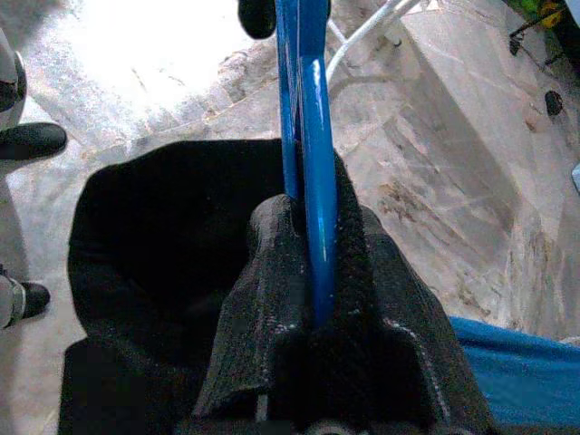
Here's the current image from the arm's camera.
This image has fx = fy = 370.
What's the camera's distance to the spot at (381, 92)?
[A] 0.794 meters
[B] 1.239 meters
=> [B] 1.239 meters
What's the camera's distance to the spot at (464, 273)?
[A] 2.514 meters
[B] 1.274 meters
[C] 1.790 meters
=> [B] 1.274 meters
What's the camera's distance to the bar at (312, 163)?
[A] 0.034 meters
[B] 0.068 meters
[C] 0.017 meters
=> [B] 0.068 meters
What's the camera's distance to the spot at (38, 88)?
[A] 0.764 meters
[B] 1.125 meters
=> [A] 0.764 meters
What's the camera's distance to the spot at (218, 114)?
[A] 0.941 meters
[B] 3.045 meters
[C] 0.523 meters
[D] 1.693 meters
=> [A] 0.941 meters
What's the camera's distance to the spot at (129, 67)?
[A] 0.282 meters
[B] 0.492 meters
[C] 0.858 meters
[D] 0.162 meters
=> [C] 0.858 meters
